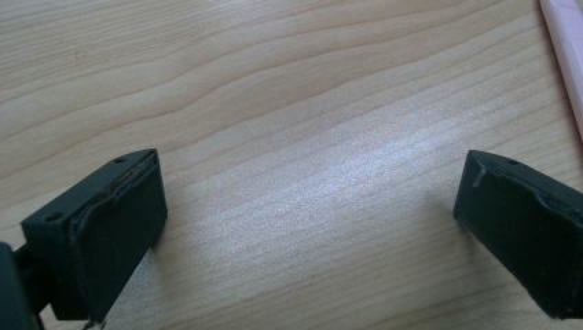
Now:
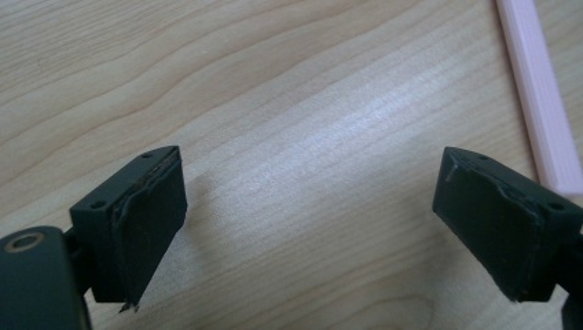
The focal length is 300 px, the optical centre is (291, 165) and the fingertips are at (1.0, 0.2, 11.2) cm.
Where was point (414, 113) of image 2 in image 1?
[463, 149]
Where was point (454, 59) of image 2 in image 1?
[507, 98]
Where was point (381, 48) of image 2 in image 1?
[429, 79]
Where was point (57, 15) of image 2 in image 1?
[103, 14]
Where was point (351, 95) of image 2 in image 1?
[395, 123]
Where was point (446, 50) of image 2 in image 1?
[498, 88]
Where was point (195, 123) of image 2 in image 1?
[226, 132]
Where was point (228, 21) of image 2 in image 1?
[272, 36]
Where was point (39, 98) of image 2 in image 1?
[69, 89]
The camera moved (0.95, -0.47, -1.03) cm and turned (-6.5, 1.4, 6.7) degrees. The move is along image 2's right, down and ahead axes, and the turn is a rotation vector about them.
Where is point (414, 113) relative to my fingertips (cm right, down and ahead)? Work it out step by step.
In image 1: (463, 149)
Lens distortion: small
Without the rotation = (463, 149) rotated by (6.5, -1.4, -6.7) degrees = (451, 95)
Disparity in x = 451 - 414 = 37 px
Pixels from centre = 451 - 291 = 160 px
Depth = (focal length * move right - pixels from centre * move ahead) / disparity = (300 * 0.95 - 160 * (-1.03)) / 37 = (285 - (-164.8)) / 37 = 449.8 / 37 = 12.2 cm
Right of the camera = (x - centre x) * depth / focal length = (414 - 291) * 12.2 / 300 = 5.0 cm
Down from the camera = (y - centre y) * depth / focal length = (113 - 165) * 12.2 / 300 = -2.1 cm
From the fingertips = (right, down, depth) - fingertips = (5.0, -2.1, 12.2) - (1.0, 0.2, 11.2) = (4.0, -2.3, 1.0) cm
Between the fingers? no
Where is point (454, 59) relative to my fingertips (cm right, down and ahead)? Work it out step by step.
In image 1: (507, 98)
Lens distortion: small
Without the rotation = (507, 98) rotated by (6.5, -1.4, -6.7) degrees = (492, 38)
Disparity in x = 492 - 454 = 38 px
Pixels from centre = 492 - 291 = 201 px
Depth = (focal length * move right - pixels from centre * move ahead) / disparity = (300 * 0.95 - 201 * (-1.03)) / 38 = (285 - (-207.03)) / 38 = 492.03 / 38 = 12.9 cm
Right of the camera = (x - centre x) * depth / focal length = (454 - 291) * 12.9 / 300 = 7.0 cm
Down from the camera = (y - centre y) * depth / focal length = (59 - 165) * 12.9 / 300 = -4.6 cm
From the fingertips = (right, down, depth) - fingertips = (7.0, -4.6, 12.9) - (1.0, 0.2, 11.2) = (6.0, -4.8, 1.7) cm
Between the fingers? no
